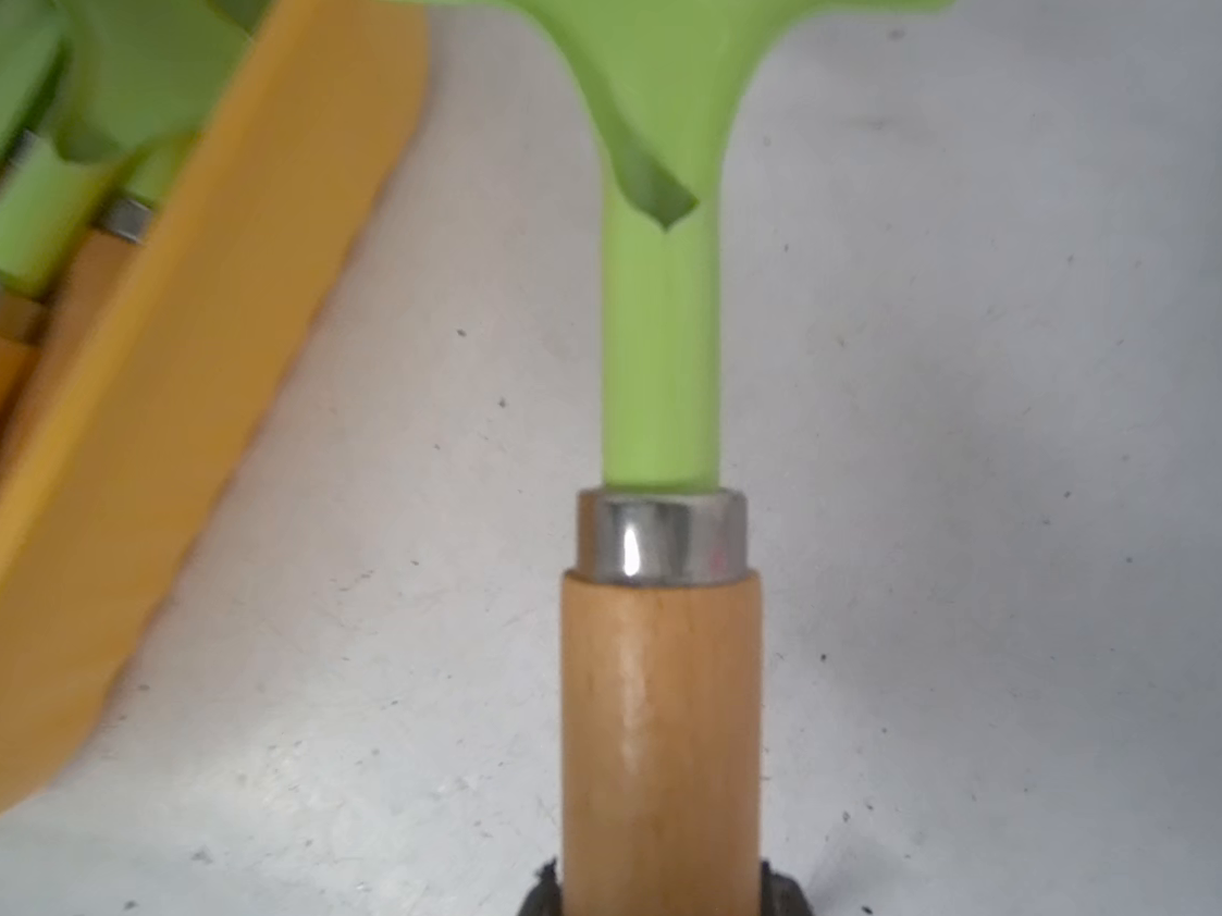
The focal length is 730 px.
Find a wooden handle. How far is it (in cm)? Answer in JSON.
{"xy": [661, 652], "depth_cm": 7.1}
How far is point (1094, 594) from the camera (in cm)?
17.1
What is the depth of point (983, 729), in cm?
16.9
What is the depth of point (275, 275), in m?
0.14
